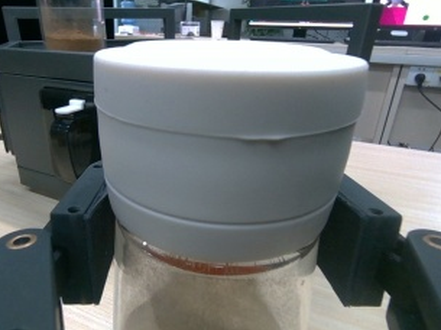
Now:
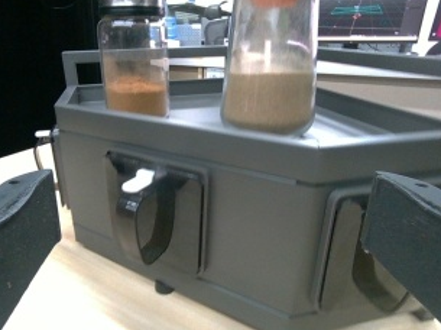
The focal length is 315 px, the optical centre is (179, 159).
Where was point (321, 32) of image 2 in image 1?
[273, 17]
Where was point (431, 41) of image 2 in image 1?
hidden
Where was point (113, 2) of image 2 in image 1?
out of view
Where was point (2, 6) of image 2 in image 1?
out of view
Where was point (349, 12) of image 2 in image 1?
out of view
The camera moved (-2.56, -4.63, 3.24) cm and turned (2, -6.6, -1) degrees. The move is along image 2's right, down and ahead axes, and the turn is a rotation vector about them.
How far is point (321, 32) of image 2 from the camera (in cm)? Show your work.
In image 1: (273, 17)
Lens distortion: small
With the camera's turn undone = (273, 17) rotated by (-2, 6.6, 1) degrees = (315, 26)
Parallax in x = 315 - 321 = -6 px, too small to triangulate
Depth by eye: about 190.6 cm
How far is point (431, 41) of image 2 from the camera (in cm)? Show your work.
In image 1: hidden, so can't triangulate
Depth by eye: about 163.3 cm
